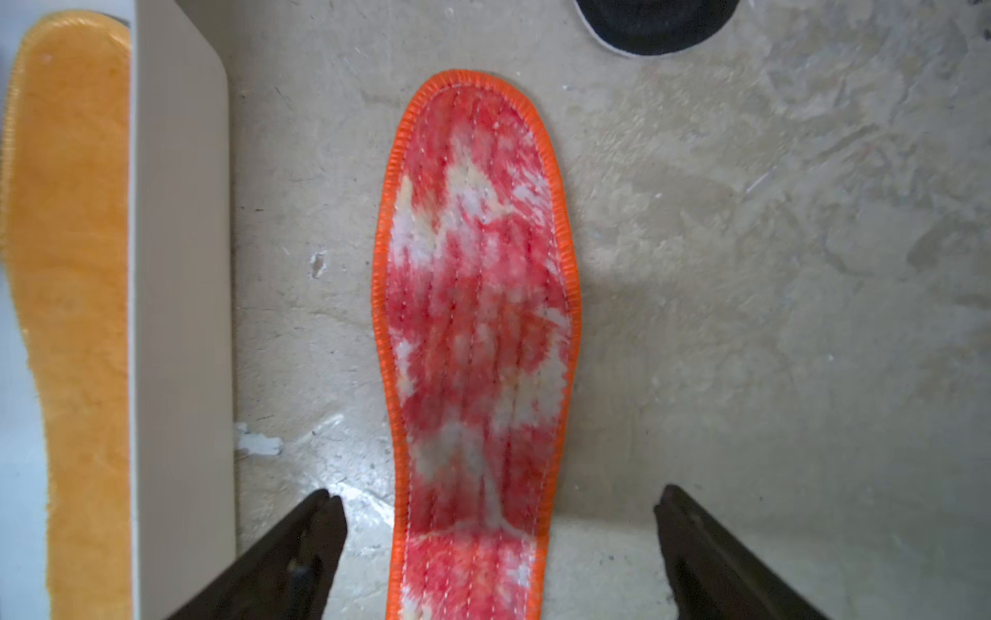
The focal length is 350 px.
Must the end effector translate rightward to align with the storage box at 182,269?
no
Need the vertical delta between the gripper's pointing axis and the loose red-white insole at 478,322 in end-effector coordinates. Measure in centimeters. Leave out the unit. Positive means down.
-2.9
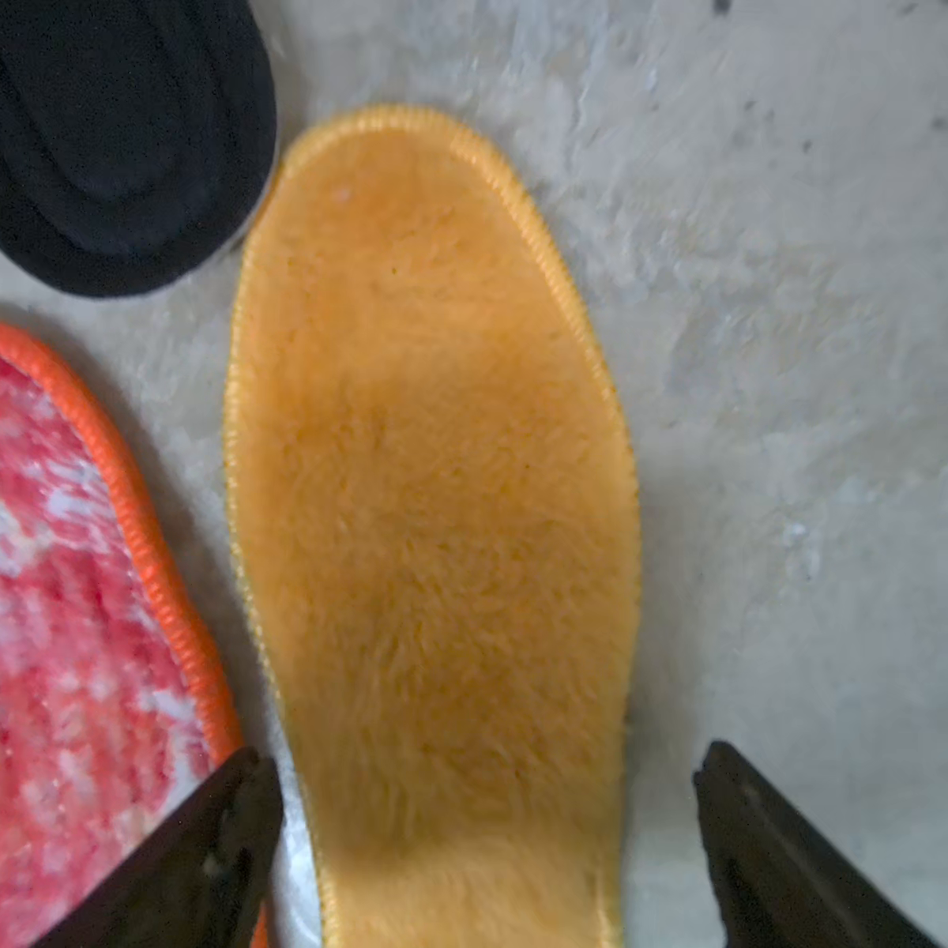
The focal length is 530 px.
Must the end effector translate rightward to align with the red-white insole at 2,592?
no
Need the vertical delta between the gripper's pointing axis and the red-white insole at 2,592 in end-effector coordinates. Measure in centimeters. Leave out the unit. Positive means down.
-2.1
